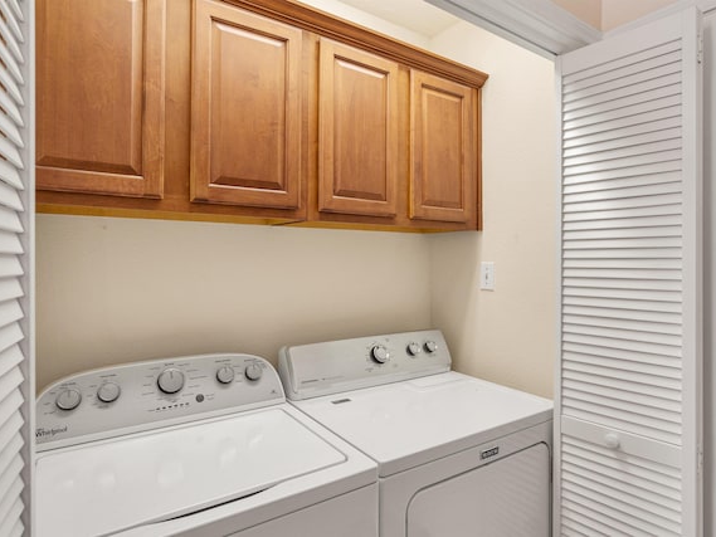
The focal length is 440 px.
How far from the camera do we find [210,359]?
1.62 m

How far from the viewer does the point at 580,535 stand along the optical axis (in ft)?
4.74

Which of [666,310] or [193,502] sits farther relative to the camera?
[666,310]

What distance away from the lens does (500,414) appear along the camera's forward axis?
5.07 feet

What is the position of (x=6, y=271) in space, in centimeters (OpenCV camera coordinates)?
(-49, 0, 63)

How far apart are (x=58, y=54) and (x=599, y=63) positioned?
62.2 inches

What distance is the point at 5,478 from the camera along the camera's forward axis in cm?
62

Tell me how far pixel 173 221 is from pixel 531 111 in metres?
1.54

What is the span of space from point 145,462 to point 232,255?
0.82 metres

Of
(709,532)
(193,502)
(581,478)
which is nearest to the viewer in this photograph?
(193,502)

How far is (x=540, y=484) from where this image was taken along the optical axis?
61.3 inches

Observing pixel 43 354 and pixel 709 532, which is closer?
pixel 709 532

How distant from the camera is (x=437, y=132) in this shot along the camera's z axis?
1913 mm

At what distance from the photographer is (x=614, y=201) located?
4.40 ft

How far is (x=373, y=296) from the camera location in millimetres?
2180

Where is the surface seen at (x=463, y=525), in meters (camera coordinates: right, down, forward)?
(0.33, 0.80, 1.36)

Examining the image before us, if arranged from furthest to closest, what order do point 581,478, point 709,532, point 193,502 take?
point 581,478
point 709,532
point 193,502

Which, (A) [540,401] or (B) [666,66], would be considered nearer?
(B) [666,66]

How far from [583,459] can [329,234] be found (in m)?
1.34

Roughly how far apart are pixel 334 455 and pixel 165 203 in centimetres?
90

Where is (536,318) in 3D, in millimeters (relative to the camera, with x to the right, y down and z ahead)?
(764, 214, 1844)

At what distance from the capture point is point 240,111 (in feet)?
4.76

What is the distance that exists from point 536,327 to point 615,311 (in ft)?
1.70
